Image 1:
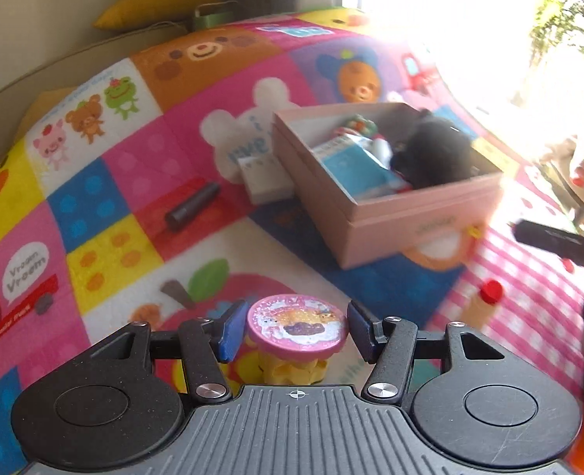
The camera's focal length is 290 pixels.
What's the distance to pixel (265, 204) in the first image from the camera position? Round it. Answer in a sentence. The scene depth at pixel (265, 204) in the first image is 30 cm.
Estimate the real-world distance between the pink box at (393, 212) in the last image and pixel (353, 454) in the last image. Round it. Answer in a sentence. The distance of the pink box at (393, 212) in the last image from pixel (353, 454) in the last image is about 19 cm.
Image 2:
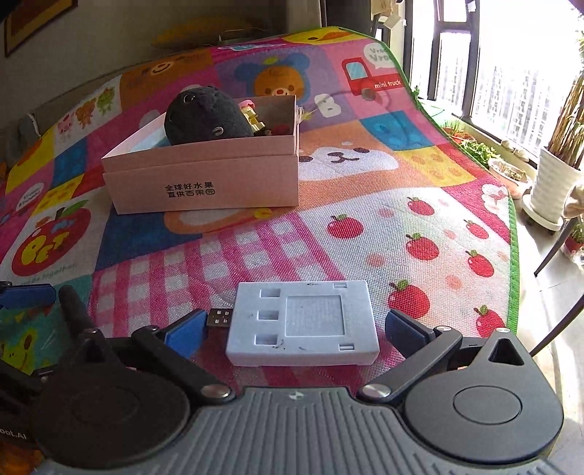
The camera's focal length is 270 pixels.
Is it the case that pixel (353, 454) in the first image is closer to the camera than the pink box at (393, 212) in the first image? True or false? True.
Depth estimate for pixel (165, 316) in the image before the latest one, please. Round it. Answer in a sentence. Pixel (165, 316) in the image before the latest one lies at roughly 21 cm from the camera.
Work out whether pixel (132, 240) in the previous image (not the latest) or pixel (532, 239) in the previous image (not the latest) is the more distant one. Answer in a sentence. Of pixel (132, 240) in the previous image (not the latest) and pixel (532, 239) in the previous image (not the latest), the one sitting further away is pixel (132, 240) in the previous image (not the latest).
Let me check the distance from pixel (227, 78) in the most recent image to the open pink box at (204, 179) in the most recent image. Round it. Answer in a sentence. The open pink box at (204, 179) in the most recent image lies at a distance from pixel (227, 78) in the most recent image of about 28 cm.
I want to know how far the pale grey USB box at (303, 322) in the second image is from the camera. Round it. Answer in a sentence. The z-distance from the camera to the pale grey USB box at (303, 322) in the second image is 12 cm.
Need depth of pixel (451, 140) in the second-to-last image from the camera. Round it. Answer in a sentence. Pixel (451, 140) in the second-to-last image lies at roughly 20 cm from the camera.
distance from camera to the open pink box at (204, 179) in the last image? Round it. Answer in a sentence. Judging by eye, the open pink box at (204, 179) in the last image is 22 cm from the camera.
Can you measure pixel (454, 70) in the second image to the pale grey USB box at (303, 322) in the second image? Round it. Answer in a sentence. The straight-line distance between pixel (454, 70) in the second image and the pale grey USB box at (303, 322) in the second image is 304 cm.
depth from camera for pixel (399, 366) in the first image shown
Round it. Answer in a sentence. Looking through the camera, pixel (399, 366) in the first image shown is about 7 cm away.
